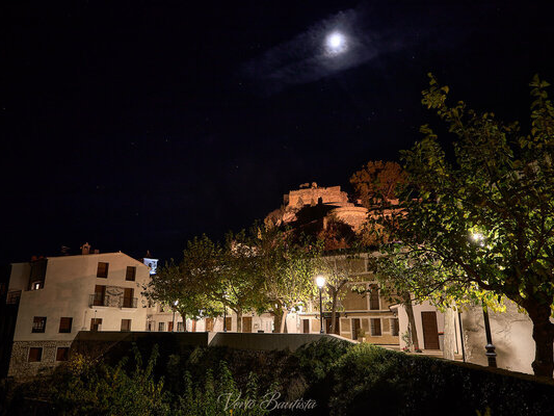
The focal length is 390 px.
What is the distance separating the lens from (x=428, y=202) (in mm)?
12068

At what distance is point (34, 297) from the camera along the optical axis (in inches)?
1422

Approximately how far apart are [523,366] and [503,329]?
1582 millimetres

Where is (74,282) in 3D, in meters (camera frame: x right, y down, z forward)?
(-20.65, 7.58, 39.11)

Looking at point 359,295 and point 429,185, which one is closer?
point 429,185

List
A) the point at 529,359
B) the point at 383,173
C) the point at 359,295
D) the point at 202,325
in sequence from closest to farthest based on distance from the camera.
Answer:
the point at 529,359, the point at 359,295, the point at 202,325, the point at 383,173

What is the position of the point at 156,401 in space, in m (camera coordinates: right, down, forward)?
(-5.57, 8.95, 17.82)

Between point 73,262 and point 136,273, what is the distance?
24.1ft

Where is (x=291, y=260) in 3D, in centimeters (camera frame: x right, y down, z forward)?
(116, 421, 3118)

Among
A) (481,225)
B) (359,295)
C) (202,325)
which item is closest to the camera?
(481,225)

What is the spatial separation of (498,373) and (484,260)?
116 inches

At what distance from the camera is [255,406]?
53.5 feet

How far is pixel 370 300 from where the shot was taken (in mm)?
38370

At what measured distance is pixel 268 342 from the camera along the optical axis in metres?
24.0

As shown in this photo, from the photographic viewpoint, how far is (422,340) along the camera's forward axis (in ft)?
85.2

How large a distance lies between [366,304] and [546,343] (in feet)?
97.6

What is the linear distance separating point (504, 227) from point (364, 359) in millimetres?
8954

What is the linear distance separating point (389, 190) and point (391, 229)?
54.8 metres

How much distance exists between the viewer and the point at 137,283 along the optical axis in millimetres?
44726

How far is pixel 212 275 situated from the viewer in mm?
34644

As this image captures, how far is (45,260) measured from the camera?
127 ft

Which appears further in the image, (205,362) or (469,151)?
(205,362)

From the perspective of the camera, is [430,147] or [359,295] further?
[359,295]
